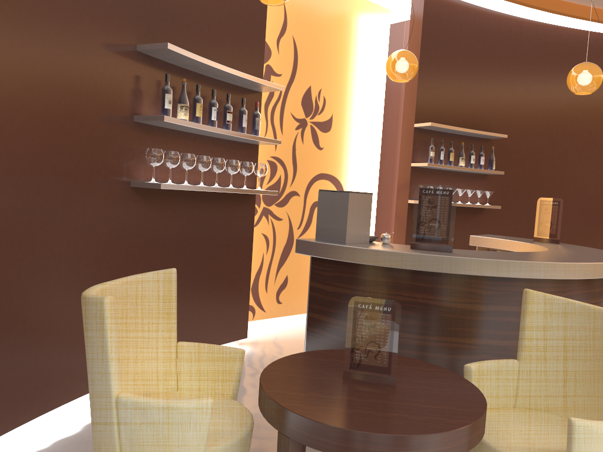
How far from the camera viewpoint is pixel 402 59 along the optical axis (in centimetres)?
468

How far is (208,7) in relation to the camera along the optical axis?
3890 mm

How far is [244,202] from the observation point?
4430 millimetres

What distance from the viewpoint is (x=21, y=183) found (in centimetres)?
260

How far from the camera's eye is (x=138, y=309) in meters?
2.31

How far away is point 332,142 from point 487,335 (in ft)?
11.7

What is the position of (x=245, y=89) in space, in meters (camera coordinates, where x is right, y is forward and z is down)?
(-0.46, 4.31, -1.13)

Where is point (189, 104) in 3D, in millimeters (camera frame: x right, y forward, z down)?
(-816, 3818, -889)

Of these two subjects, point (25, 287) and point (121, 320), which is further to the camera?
point (25, 287)

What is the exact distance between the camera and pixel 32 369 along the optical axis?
2766 mm

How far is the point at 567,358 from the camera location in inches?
95.0

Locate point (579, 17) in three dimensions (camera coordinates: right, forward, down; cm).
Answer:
(352, 661, -264)

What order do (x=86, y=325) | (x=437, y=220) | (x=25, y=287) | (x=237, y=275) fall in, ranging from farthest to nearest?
(x=237, y=275) → (x=437, y=220) → (x=25, y=287) → (x=86, y=325)

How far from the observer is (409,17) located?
23.2 feet

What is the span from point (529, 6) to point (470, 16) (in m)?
0.77

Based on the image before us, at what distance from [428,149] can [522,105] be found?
1.73 m

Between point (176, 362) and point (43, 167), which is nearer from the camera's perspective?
point (176, 362)

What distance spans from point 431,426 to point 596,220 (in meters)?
6.58

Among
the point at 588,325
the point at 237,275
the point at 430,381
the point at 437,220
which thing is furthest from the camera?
the point at 237,275

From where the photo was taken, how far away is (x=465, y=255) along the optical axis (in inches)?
124

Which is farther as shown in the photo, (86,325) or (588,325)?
(588,325)

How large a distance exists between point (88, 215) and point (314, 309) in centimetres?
153

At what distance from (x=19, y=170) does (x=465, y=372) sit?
7.69 feet
